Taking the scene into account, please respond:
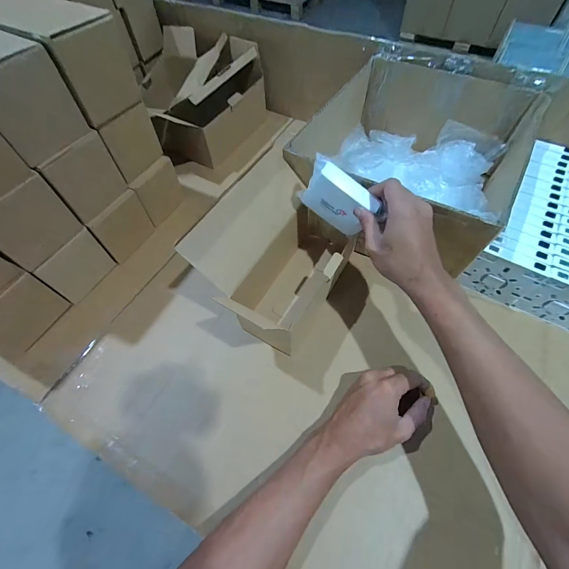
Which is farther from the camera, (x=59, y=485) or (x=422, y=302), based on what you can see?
(x=59, y=485)

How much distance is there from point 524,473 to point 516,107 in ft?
1.859

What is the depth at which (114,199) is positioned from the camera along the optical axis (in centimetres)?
46.2

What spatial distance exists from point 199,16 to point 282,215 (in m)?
0.578

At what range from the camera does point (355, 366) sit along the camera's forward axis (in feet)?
1.349

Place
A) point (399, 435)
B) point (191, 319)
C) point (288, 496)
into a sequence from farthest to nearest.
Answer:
point (191, 319) > point (399, 435) > point (288, 496)

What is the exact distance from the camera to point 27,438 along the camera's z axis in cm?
105.9

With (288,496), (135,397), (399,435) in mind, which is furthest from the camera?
(135,397)

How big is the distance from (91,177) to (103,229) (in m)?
0.077

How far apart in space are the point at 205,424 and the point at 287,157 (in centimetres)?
38.9

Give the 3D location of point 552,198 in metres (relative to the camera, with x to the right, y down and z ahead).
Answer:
(0.414, -0.133, 0.449)

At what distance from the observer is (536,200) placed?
44.9 cm

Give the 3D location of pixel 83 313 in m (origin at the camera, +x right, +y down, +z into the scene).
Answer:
(-0.317, 0.045, 0.459)

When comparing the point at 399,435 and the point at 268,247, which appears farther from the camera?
the point at 268,247

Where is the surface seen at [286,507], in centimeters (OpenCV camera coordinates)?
(0.2, 22.0, 28.7)

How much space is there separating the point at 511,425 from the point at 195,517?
328 mm

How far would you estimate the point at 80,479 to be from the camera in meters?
1.056

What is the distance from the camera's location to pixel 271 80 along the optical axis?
680 mm

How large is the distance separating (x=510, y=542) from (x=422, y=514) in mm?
91

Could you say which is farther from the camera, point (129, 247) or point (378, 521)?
point (129, 247)

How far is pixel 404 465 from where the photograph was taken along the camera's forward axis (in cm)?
35.0

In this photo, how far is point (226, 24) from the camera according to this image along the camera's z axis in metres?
0.625

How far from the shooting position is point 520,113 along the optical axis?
1.648 feet
